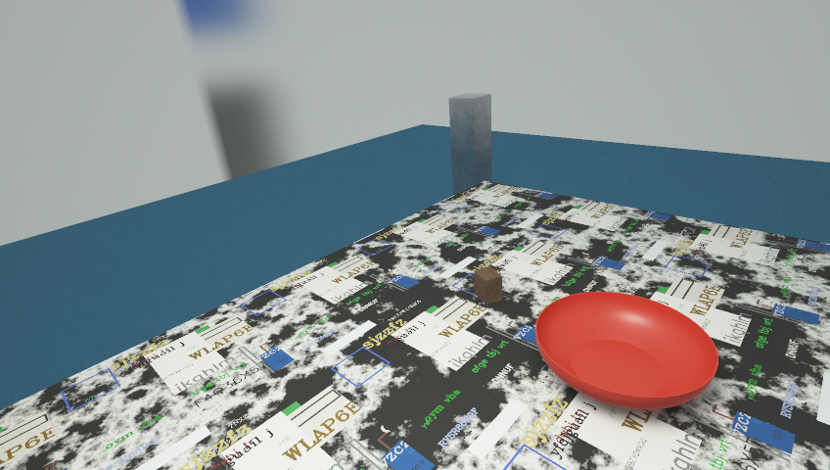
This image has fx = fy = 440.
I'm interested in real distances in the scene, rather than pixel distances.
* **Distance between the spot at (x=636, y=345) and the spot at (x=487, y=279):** 21.0 cm
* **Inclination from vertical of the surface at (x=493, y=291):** 0 deg
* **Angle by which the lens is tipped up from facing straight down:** 65 deg
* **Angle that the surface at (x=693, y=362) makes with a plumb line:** 50 deg
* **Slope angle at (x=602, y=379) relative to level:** 0 deg
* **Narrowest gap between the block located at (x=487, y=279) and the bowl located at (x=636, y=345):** 10.1 cm
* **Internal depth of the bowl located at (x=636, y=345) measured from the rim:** 4.5 cm
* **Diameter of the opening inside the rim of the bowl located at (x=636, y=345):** 18.5 cm
